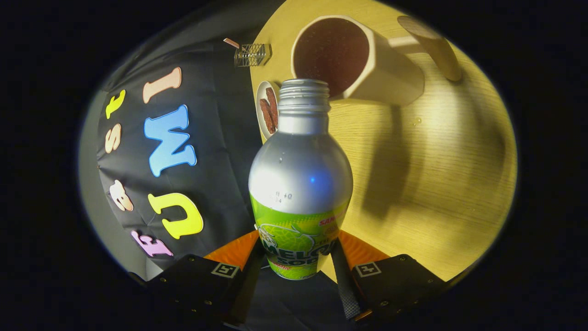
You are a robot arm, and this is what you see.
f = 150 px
Quick one: depth of the green label near (295, 236)?
3.4 inches

From the camera's point of view, how much farther is the black booth cloth near (211, 151) than point (342, 121)?
14.8 inches

How far does point (216, 147) lie from the point of view of this shot?
24.3 inches

What distance separates point (287, 184) from the camera?
2.9 inches

hey which is further back, point (267, 70) or point (267, 146)
Point (267, 70)

Check which of point (263, 201) and point (220, 199) is farther from the camera.
Point (220, 199)

Checking: how far is the green label near (295, 236) from the black booth cloth near (211, 151)?
26.7 inches

Estimate how far point (263, 201) lies from point (342, 121) in the physical scene.
8.5 inches

